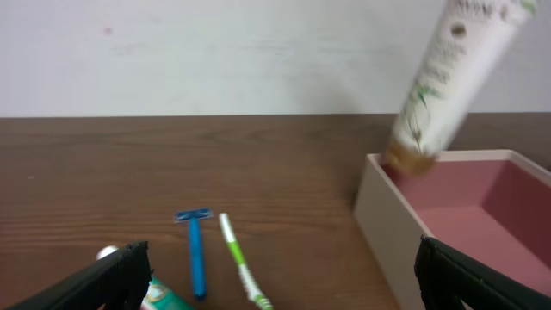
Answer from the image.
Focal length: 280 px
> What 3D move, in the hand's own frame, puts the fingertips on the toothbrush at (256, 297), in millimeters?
Left 18 mm / down 150 mm / forward 96 mm.
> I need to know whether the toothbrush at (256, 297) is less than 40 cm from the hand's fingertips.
Yes.
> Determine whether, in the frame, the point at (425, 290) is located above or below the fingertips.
Below.
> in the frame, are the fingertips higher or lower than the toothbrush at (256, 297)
Higher.
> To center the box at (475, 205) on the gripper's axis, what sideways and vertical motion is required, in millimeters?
Right 273 mm / down 158 mm.
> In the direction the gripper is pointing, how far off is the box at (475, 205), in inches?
9.6 in.
